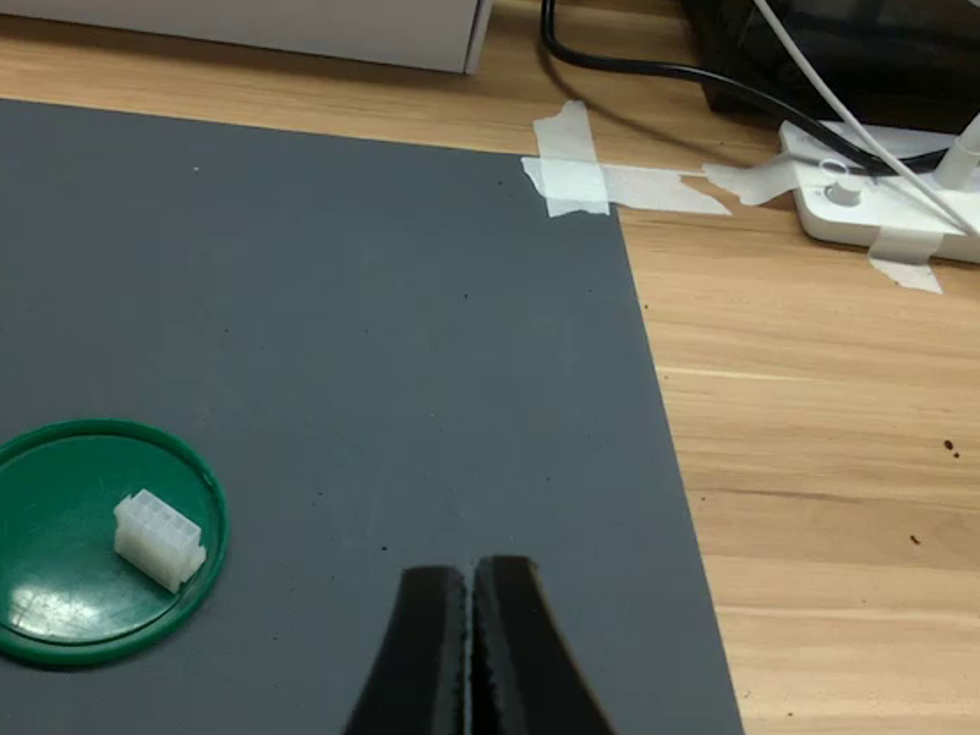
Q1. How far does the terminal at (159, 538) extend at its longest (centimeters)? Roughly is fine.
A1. 3

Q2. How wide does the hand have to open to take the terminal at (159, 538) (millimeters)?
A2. 20

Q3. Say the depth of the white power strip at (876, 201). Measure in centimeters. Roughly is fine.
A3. 50

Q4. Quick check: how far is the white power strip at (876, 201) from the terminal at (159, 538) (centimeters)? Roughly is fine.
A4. 37

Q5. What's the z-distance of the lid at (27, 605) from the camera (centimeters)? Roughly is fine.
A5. 32

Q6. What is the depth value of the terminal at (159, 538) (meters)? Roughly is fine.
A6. 0.32

